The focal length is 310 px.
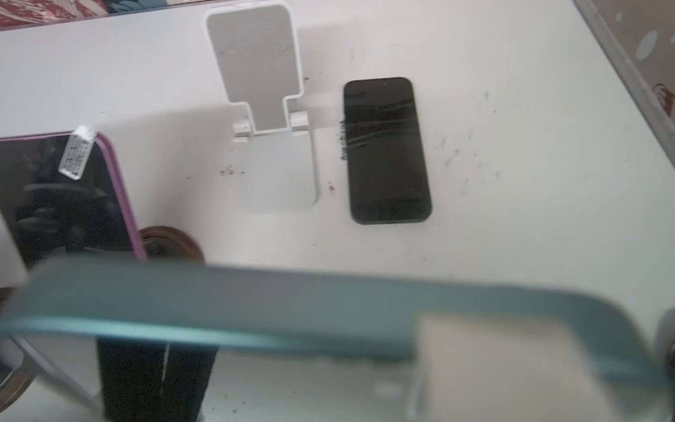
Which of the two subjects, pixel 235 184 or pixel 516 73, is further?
pixel 516 73

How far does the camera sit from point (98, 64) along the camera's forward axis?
35.0 centimetres

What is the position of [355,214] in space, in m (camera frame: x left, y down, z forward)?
(-0.015, 0.002, 0.281)

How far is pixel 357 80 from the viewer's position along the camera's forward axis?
1.073ft

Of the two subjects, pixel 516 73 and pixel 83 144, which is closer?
pixel 83 144

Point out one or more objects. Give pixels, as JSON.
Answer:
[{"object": "teal phone", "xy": [303, 310]}]

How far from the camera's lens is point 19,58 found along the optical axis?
1.162 ft

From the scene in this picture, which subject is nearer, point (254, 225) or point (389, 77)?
point (254, 225)

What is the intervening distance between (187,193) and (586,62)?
1.415 feet

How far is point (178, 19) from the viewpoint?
14.88 inches

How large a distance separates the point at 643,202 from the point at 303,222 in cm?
29.4

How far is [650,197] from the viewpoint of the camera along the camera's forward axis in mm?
292

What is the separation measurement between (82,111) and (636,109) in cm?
57.6

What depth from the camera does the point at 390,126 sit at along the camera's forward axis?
12.20 inches

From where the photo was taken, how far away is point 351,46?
0.357 m

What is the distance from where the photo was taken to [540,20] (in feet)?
1.216

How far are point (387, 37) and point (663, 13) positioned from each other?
0.985ft

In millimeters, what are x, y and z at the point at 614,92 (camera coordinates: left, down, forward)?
(-276, -112, 333)
